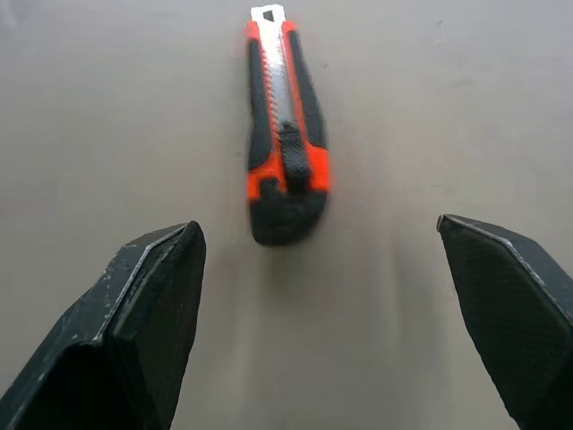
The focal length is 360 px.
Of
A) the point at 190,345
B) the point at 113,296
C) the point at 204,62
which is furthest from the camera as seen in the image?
the point at 204,62

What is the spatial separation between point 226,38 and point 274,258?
0.453ft

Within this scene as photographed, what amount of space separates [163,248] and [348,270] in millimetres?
88

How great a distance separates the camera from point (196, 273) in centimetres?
9.1

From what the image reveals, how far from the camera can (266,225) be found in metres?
0.14

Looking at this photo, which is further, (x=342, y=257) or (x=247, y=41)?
(x=247, y=41)

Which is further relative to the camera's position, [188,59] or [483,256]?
[188,59]

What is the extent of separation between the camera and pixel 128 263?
2.63 inches

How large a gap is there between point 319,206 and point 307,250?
0.062 ft

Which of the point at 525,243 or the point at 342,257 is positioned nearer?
the point at 525,243

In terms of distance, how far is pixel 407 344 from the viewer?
0.12m

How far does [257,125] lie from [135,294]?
125 mm

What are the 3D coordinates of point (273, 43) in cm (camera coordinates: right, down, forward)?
(-0.7, -9.9, 20.2)

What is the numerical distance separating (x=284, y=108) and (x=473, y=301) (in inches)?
5.03

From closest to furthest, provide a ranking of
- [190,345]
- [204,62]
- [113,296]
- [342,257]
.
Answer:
[113,296] → [190,345] → [342,257] → [204,62]

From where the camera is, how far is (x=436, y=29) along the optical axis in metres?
0.22

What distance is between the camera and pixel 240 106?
0.587 feet

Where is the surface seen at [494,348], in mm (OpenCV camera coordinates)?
(44, 28, 74)

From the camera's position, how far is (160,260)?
0.228ft

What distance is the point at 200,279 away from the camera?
0.10 m

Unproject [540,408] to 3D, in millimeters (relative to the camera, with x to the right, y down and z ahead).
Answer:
(44, 34, 61)

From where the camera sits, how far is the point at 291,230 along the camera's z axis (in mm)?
143

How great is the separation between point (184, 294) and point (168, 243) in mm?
13
